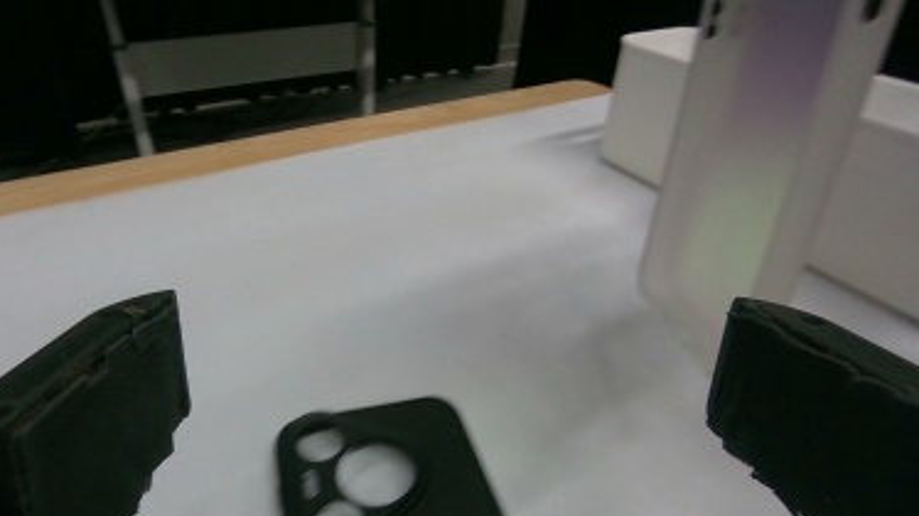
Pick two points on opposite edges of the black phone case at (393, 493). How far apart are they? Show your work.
Actual size ~ 7.7 cm
Edge pixels: (281, 493), (492, 493)
Size in the image = 492 - 281 = 211 px
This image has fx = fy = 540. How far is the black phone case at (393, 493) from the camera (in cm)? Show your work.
Distance = focal length * actual size / size in the image = 540 * 7.7 / 211 = 19.7 cm
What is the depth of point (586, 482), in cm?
21.2
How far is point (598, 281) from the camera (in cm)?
31.8
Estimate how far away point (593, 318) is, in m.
0.29
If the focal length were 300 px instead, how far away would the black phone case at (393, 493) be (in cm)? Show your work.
Distance = focal length * actual size / size in the image = 300 * 7.7 / 211 = 10.9 cm
